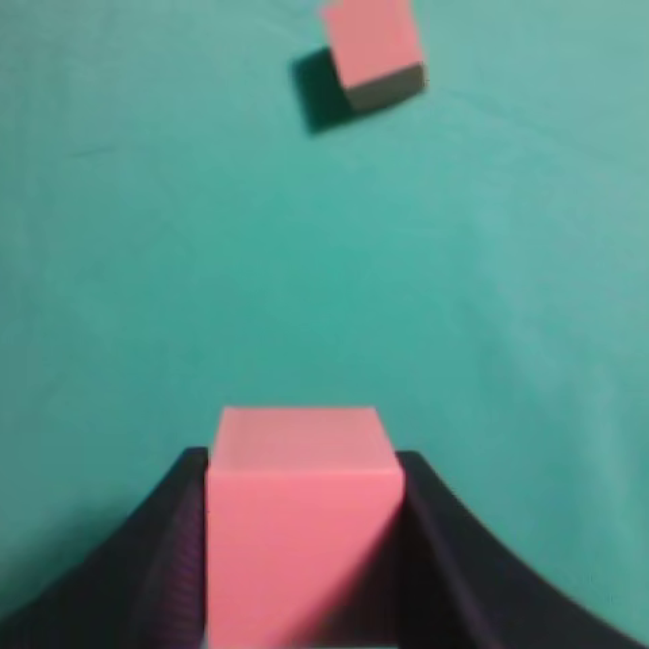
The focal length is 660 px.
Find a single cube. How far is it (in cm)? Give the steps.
Position in the image: (371, 50)
Edge pixels: (333, 60), (419, 39)
Apparent size = sqrt((419 - 333)^2 + (60 - 39)^2) = 89 px
Physical size ≈ 3.0 cm
Distance from the camera = focal length * physical size / apparent size = 660 * 3.0 / 89 = 22.2 cm
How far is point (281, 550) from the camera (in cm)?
10.3
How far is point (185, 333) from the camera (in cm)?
27.6
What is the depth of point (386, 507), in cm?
10.3
